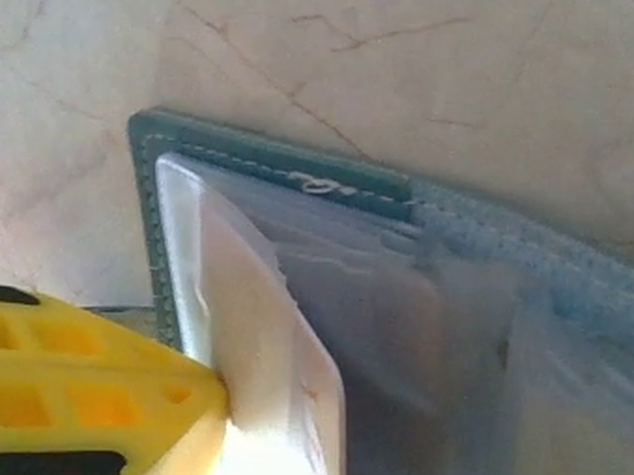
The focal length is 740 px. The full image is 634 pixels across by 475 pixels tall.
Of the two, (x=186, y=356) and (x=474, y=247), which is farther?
(x=186, y=356)

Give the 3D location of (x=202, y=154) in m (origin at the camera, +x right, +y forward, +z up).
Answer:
(-0.018, 0.117, 0.013)

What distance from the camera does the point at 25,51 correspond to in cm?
14.6

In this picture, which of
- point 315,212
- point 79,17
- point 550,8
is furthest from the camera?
point 79,17

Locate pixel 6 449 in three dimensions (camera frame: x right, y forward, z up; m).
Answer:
(-0.038, 0.089, -0.026)

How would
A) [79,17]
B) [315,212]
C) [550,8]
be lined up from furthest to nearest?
[79,17]
[315,212]
[550,8]

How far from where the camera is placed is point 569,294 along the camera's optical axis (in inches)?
3.17

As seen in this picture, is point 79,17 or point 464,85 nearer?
point 464,85

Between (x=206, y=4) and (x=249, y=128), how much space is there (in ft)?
0.059

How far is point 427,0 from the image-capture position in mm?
83

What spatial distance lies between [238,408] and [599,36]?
0.083 metres

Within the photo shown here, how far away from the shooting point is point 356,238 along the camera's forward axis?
0.320 feet

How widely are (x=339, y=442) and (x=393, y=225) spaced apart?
3.0 centimetres

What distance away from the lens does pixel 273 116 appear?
10.7 centimetres

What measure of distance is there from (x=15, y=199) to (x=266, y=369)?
93 mm

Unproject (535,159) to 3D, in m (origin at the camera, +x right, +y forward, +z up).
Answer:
(0.024, 0.081, 0.008)

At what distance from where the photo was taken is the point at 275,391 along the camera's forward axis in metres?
0.113

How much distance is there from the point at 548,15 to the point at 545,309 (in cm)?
3.1

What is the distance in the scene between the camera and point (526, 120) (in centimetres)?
8.0

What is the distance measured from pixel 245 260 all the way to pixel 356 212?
0.067 ft

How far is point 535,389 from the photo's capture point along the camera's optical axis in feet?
0.272

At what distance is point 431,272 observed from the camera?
0.299 ft
